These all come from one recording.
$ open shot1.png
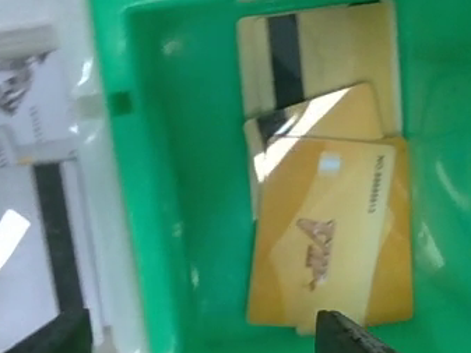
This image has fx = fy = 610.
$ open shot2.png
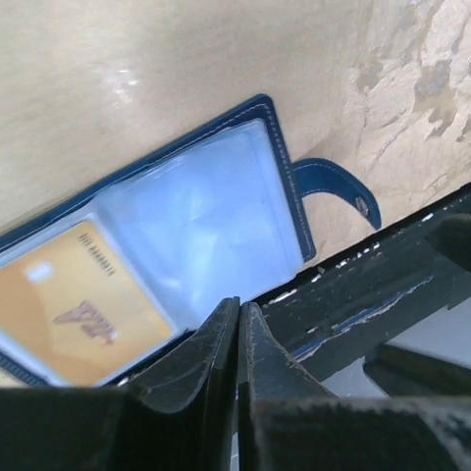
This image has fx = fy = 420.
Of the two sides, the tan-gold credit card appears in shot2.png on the left.
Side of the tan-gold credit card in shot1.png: right.
